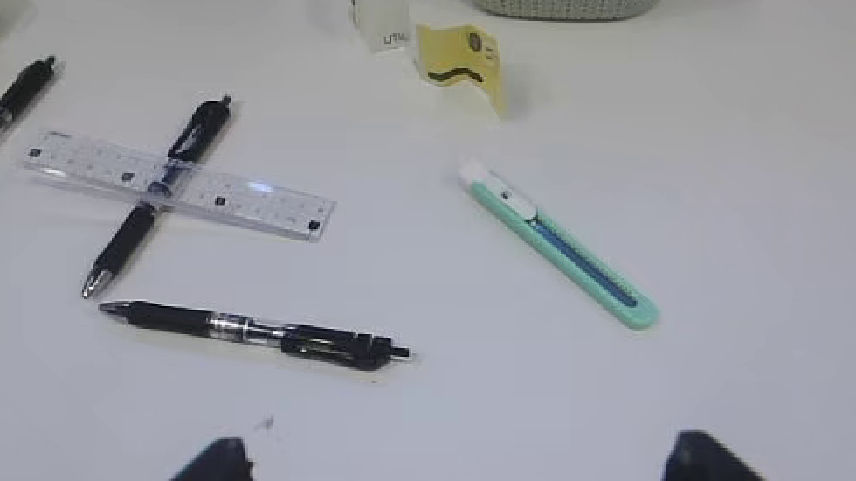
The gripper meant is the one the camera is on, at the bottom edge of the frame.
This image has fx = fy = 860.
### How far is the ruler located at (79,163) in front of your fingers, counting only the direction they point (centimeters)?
34.9

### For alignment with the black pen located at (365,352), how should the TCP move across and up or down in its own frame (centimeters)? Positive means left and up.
+3.5, -11.3

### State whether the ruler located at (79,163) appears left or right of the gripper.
left

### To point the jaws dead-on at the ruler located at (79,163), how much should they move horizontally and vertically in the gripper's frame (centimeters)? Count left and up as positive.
+19.2, -6.0

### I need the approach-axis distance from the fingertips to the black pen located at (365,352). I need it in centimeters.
23.3

